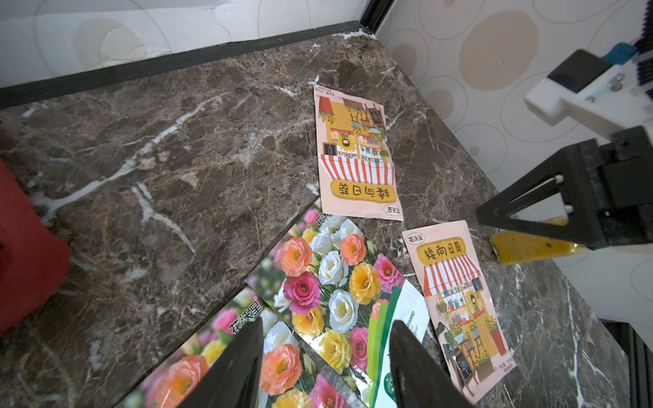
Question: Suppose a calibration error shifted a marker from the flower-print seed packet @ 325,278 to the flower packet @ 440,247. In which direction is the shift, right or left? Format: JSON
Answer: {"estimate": "right"}

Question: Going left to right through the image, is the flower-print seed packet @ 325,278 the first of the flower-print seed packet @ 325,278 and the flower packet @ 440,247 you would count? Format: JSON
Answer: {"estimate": "yes"}

